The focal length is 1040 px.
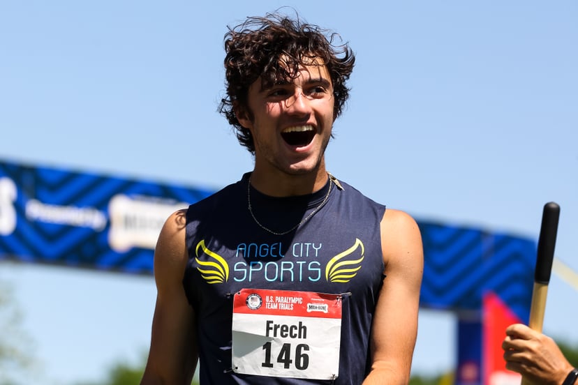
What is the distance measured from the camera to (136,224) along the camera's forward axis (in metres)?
16.1

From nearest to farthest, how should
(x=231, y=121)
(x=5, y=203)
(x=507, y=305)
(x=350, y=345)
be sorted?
(x=350, y=345) → (x=231, y=121) → (x=5, y=203) → (x=507, y=305)

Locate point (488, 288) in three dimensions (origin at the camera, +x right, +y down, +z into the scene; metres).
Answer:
(3.82, 1.83, 19.94)

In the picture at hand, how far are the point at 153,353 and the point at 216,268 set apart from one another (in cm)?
49

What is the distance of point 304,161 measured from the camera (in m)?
4.39

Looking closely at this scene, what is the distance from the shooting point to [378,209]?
14.9 feet

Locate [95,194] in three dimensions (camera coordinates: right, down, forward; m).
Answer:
(-2.91, 0.04, 15.73)

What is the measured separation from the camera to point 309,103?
173 inches

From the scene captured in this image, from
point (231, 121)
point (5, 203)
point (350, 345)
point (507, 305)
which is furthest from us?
point (507, 305)

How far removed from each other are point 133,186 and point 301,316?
477 inches

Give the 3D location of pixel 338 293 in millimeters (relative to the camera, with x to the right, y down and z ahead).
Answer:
(205, 418, 4297)

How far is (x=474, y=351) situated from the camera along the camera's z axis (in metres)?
19.3

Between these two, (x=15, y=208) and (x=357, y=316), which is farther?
(x=15, y=208)

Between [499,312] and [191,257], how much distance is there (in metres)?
15.9

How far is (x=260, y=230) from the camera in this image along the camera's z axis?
452 centimetres

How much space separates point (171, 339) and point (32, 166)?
1086 centimetres

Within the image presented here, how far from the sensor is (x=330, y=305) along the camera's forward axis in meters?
4.29

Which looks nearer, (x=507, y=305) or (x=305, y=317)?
(x=305, y=317)

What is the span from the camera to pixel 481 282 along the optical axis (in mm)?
19844

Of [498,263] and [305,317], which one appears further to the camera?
[498,263]

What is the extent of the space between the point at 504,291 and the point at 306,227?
53.2 ft

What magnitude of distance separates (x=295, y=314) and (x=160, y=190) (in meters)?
12.4

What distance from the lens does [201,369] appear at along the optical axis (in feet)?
14.5
